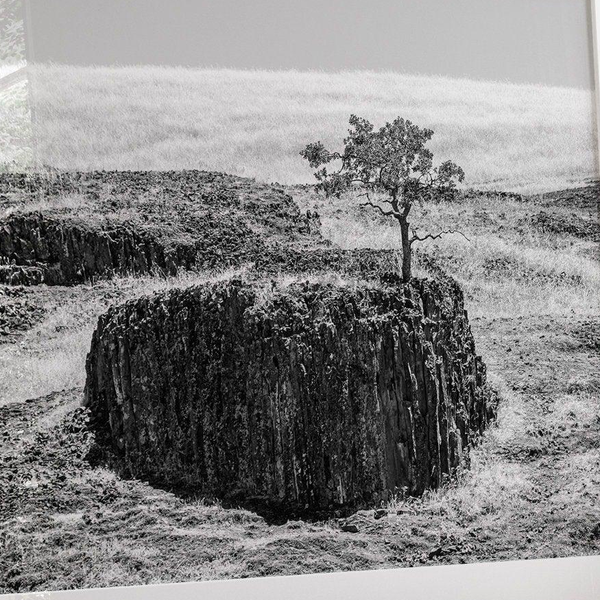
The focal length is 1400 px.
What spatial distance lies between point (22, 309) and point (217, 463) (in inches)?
9.5

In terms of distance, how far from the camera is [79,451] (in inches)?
52.0

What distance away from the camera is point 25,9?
133 cm

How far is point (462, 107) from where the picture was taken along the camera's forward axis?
4.90 ft

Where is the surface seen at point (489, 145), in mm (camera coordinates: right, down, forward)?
(201, -163, 1498)

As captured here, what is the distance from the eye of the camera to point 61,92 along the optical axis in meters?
1.34

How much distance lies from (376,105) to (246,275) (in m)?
0.23

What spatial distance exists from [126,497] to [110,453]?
45mm

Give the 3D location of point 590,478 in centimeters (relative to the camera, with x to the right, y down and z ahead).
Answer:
(31, 19, 151)

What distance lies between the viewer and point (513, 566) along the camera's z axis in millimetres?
1468

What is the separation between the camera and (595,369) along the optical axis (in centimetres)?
152

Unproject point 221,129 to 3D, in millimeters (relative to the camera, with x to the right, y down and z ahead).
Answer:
(-78, -170, 1396)

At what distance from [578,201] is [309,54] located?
0.34 metres

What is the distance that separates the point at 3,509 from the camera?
4.24 ft

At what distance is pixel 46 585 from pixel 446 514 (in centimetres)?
42

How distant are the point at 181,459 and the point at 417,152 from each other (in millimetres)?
407

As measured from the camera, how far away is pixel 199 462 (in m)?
1.36

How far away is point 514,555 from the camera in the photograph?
1.47 m
